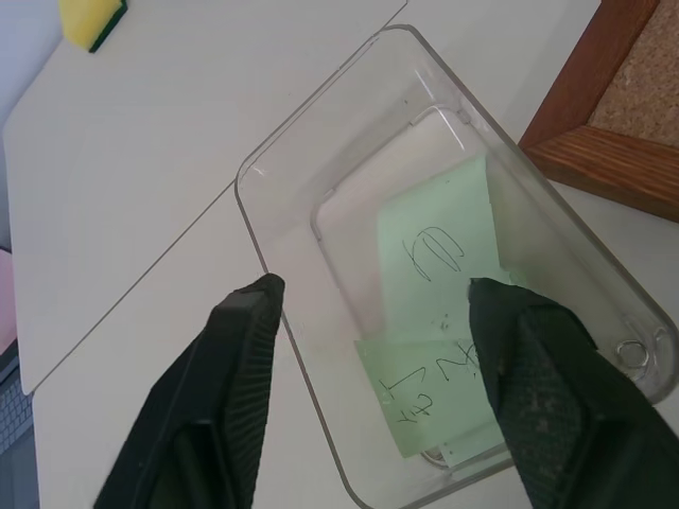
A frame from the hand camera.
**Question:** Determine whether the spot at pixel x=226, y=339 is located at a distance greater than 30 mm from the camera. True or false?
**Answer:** True.

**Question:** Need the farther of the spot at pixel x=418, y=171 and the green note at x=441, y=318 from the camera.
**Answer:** It would be the spot at pixel x=418, y=171.

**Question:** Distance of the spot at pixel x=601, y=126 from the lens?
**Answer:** Close to 150 mm.

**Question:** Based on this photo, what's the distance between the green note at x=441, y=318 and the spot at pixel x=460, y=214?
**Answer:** 42 mm

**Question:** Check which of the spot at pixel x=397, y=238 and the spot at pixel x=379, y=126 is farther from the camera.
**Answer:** That would be the spot at pixel x=379, y=126.

